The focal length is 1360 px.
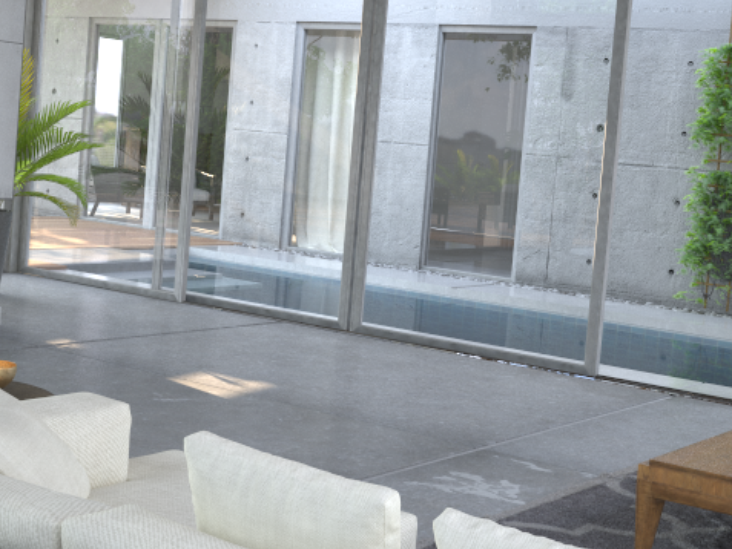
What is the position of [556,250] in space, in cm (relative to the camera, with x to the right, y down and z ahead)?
(116, -15, 827)

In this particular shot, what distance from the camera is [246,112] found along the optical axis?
9.67 m

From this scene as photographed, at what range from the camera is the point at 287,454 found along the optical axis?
18.4 ft

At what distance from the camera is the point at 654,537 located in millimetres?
4483

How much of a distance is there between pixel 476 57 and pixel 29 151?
3.16 m

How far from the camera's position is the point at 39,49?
35.4 feet

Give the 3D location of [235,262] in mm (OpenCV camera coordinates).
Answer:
(-936, -84, 9767)

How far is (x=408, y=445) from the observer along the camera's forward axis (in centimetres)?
595

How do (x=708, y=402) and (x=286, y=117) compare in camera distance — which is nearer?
(x=708, y=402)

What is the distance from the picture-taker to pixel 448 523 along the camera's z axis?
7.89ft

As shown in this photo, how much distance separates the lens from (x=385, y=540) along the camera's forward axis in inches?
99.8

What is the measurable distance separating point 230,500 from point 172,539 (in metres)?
0.14

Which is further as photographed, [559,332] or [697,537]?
[559,332]

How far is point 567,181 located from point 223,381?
2519 mm

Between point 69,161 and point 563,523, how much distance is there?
6730 mm

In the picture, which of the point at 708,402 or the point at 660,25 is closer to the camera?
the point at 708,402

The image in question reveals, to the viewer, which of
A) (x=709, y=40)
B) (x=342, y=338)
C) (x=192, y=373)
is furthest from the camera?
(x=709, y=40)

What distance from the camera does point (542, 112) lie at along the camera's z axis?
829cm

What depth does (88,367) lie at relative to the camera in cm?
715

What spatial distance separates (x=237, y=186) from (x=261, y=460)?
7.16 m

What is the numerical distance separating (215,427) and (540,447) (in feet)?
4.76

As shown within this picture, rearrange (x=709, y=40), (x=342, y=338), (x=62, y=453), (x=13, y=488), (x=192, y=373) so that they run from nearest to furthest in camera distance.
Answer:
(x=13, y=488)
(x=62, y=453)
(x=192, y=373)
(x=342, y=338)
(x=709, y=40)

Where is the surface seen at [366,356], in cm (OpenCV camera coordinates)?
(0, 49, 823)
